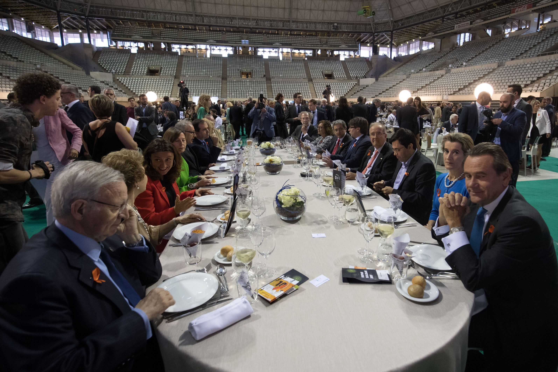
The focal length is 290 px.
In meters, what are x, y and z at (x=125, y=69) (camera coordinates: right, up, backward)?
(-13.09, 9.92, -24.64)

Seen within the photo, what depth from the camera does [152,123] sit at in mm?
6902

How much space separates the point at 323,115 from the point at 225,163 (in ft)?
14.4

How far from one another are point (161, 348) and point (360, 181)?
2076 mm

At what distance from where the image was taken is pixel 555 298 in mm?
1312

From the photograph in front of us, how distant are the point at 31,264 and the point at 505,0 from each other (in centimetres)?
2714

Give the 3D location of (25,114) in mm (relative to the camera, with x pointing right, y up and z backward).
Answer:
(-1978, 562, -2256)

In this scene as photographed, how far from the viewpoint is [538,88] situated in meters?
13.9

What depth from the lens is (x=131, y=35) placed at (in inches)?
1013

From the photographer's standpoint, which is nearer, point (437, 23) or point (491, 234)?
point (491, 234)

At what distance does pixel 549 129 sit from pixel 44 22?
103 feet

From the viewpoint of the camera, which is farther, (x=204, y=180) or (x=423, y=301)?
(x=204, y=180)

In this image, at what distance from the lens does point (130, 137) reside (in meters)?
3.26

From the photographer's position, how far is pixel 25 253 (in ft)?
3.07

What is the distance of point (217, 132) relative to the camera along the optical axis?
576 cm

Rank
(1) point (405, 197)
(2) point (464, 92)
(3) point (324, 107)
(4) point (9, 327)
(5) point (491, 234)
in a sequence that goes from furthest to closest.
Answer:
1. (2) point (464, 92)
2. (3) point (324, 107)
3. (1) point (405, 197)
4. (5) point (491, 234)
5. (4) point (9, 327)

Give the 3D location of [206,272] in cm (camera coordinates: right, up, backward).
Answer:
(-35, -42, -140)

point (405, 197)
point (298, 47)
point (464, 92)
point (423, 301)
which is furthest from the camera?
point (298, 47)

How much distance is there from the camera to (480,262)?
4.26 feet

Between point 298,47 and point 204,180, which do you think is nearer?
point 204,180

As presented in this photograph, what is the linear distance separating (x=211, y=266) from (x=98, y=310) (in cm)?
54

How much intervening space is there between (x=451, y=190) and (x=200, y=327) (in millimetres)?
2213

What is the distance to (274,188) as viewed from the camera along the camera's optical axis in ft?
9.57
